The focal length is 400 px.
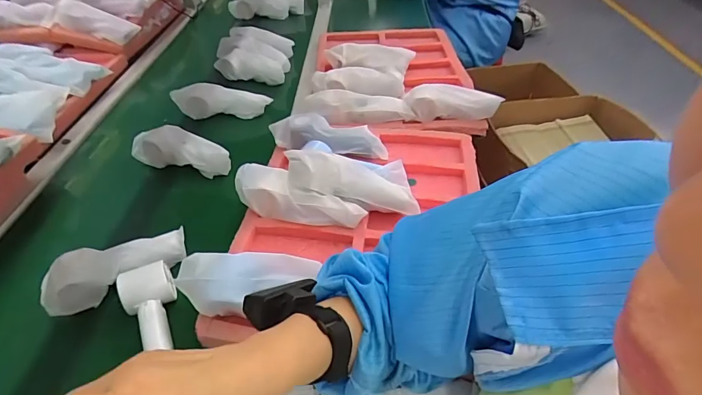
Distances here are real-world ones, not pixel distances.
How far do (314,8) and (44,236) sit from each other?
1.122 meters

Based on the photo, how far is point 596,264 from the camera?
19.7 centimetres

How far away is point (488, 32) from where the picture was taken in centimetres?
146.6

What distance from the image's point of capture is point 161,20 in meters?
1.127

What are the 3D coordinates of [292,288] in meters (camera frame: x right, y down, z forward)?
(-0.055, 0.084, 0.369)

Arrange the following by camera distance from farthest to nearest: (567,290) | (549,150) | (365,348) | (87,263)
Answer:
(549,150)
(87,263)
(365,348)
(567,290)

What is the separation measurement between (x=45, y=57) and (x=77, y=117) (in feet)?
0.675

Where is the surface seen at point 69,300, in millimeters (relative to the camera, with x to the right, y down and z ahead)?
(-341, 125, 472)

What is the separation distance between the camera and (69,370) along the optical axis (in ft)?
1.491

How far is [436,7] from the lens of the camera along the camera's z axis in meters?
1.422

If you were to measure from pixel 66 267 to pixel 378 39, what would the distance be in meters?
0.883

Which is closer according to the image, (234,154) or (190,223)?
(190,223)

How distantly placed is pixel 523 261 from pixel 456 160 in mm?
502

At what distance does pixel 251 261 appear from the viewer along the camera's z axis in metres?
0.447

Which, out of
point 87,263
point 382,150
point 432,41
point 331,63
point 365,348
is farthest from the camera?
point 432,41

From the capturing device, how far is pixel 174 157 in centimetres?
68.7

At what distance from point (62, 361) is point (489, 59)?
154.8 cm

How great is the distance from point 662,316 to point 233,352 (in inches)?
10.10

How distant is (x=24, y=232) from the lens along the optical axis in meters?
0.657

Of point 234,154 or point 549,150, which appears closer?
point 234,154

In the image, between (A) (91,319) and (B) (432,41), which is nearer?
(A) (91,319)

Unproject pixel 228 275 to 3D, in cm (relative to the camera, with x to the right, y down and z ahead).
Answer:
(-13.5, 8.6, 43.5)

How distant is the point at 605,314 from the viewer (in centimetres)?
19.3
